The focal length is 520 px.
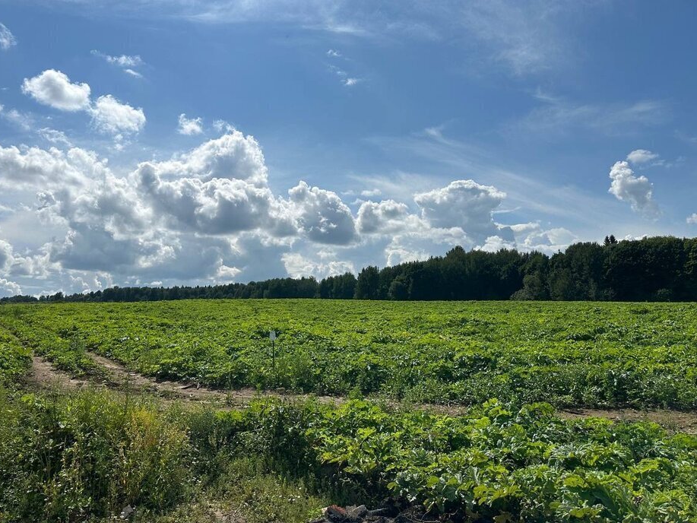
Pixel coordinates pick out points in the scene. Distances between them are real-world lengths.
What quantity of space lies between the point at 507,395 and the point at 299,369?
573 cm

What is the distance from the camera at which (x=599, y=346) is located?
59.2 ft

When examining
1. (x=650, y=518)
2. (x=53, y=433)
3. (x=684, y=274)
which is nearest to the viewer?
(x=650, y=518)

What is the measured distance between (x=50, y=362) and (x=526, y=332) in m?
19.4

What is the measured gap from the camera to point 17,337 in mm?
26049

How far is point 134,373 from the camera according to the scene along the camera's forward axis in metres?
16.6

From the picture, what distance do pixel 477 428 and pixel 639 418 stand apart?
6.10m

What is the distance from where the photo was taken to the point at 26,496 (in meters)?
5.72

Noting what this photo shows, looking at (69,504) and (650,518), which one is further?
(69,504)

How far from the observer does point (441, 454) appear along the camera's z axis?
620cm

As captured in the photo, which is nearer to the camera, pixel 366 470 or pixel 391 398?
pixel 366 470

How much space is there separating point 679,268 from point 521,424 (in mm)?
84483

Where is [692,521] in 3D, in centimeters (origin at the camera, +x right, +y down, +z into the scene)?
(285, 215, 436)

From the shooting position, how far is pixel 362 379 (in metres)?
14.3

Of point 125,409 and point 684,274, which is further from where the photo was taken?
point 684,274

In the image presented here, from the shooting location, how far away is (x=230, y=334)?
75.6 feet

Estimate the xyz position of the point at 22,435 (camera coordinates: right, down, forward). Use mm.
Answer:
(-4127, 2210, 6395)

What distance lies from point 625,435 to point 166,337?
1946 centimetres

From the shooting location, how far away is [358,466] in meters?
6.70

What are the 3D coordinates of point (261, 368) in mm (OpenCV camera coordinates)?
(-2573, 3170, 15192)

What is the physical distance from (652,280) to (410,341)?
244ft

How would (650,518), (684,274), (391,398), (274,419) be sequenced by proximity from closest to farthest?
(650,518), (274,419), (391,398), (684,274)

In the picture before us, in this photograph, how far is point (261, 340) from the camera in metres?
21.4
